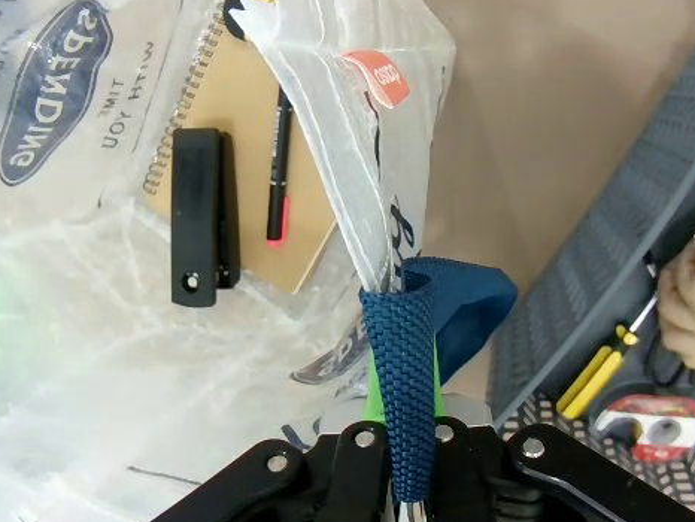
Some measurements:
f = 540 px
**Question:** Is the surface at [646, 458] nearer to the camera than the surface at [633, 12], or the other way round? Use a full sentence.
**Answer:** Of the two, the surface at [633, 12] and the surface at [646, 458], the one nearest the camera is the surface at [633, 12].

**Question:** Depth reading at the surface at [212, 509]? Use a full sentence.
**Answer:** The camera sees the surface at [212, 509] at a depth of 9.2 cm.

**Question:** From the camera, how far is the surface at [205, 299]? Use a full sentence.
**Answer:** In this image, the depth of the surface at [205, 299] is roughly 35.2 cm.

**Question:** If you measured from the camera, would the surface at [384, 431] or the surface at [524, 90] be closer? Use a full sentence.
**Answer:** Looking at the surface at [384, 431] and the surface at [524, 90], what sits nearer the lens is the surface at [384, 431].

